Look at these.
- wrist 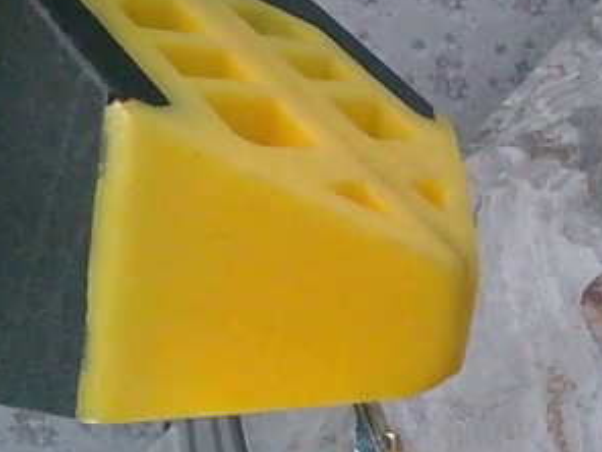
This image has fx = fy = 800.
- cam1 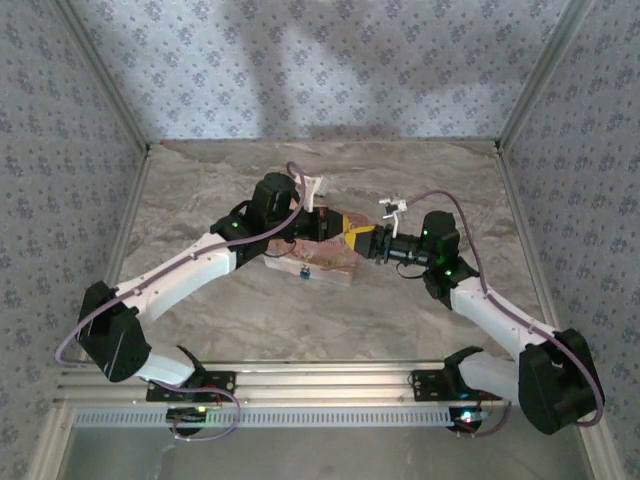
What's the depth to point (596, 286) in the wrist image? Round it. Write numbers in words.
thirty-two centimetres
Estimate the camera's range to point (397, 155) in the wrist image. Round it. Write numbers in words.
nine centimetres
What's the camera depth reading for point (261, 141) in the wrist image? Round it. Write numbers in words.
nine centimetres
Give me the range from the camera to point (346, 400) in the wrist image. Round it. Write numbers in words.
eight centimetres
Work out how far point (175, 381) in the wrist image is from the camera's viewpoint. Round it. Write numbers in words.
eight centimetres
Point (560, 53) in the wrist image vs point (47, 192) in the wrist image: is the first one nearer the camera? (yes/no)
no
